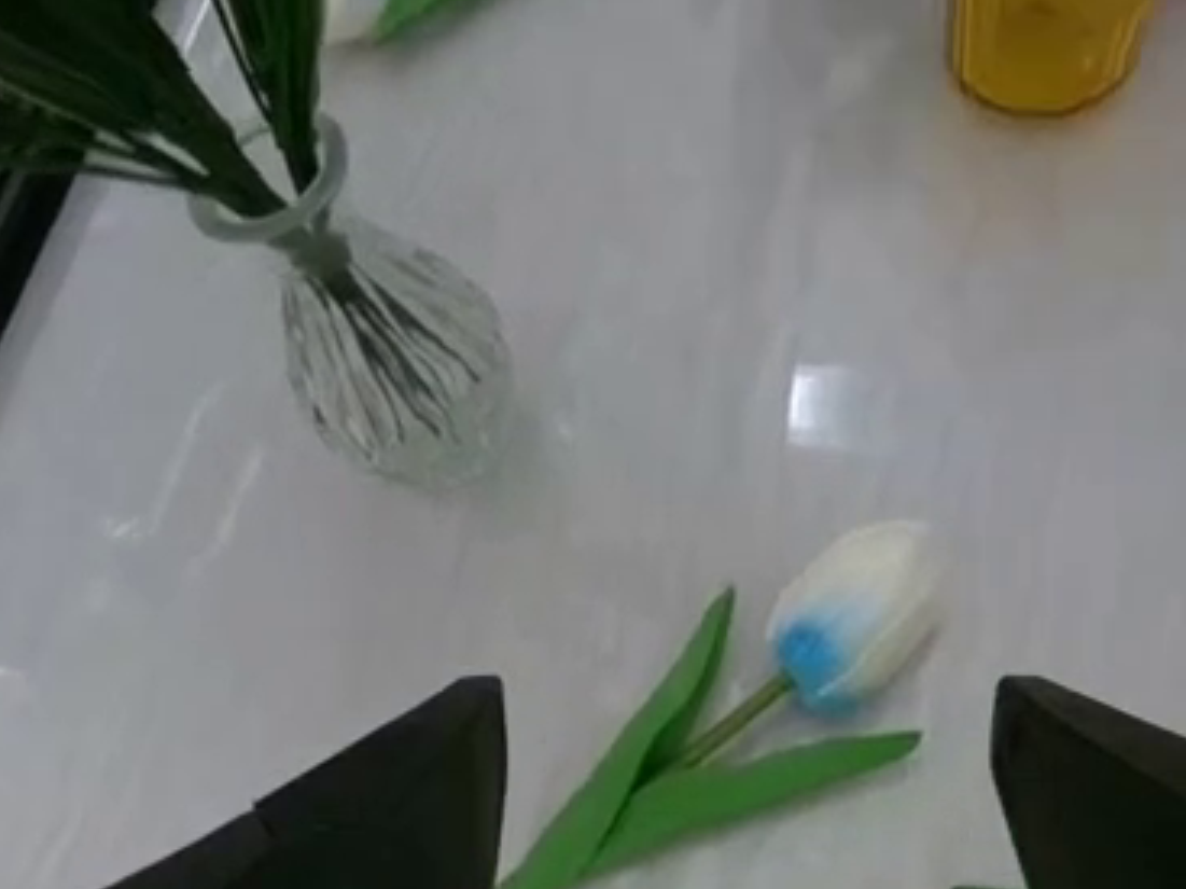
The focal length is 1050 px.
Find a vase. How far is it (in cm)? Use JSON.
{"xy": [395, 344], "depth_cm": 27.0}
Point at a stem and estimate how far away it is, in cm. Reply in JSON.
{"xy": [719, 738], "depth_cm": 26.2}
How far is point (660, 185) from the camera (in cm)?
35.3
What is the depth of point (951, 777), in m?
0.258
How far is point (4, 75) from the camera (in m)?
0.174
